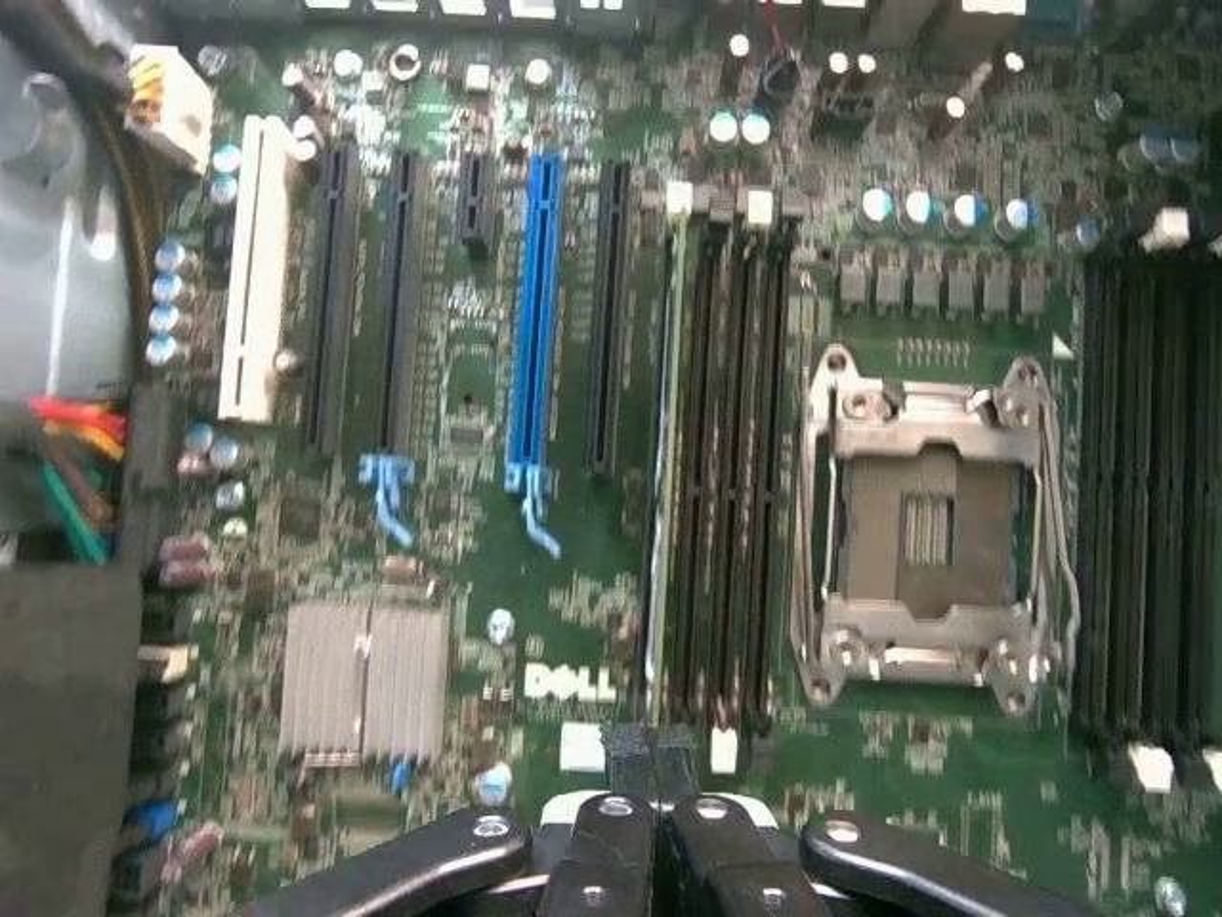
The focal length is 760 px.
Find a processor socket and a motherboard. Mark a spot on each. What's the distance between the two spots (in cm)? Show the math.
Processor socket: pixel (923, 505), depth ≈ 21.6 cm
Motherboard: pixel (638, 383), depth ≈ 22.1 cm
Difference across the image ≈ 8.9 cm
Depth difference = 22.1 - 21.6 = 0.5 cm
Total distance = √(difference across the image² + depth difference²) = √(8.9² + 0.5²) = 8.9 cm
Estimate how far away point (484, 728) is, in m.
0.218
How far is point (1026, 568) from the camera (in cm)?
21.4
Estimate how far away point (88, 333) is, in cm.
20.6
